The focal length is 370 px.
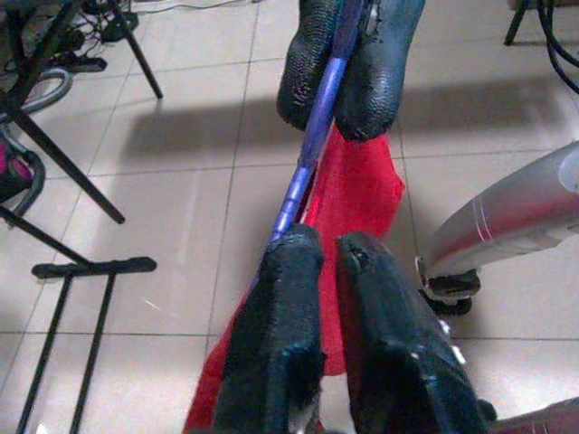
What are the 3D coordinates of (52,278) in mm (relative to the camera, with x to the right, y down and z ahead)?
(-665, 164, 1013)

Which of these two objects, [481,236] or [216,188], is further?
[216,188]

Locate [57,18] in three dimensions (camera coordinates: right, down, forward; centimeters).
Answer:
(-54.7, -46.9, 84.8)

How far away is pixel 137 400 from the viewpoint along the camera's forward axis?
84.2 cm

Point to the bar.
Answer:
[312, 136]

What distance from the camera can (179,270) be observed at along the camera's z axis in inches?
39.08

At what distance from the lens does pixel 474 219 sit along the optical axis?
19.10 inches

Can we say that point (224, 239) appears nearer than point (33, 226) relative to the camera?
No

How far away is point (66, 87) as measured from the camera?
4.726 ft

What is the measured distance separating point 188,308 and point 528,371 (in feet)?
2.59

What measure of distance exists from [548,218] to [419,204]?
23.46 inches

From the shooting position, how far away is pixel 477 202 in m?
0.49

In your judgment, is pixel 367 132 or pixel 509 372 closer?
pixel 367 132

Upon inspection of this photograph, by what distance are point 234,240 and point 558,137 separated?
3.165 ft

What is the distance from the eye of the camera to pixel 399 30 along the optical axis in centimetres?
11.1

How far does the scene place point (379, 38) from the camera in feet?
0.36

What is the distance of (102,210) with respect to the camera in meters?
1.12

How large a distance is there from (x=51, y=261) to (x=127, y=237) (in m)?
0.22
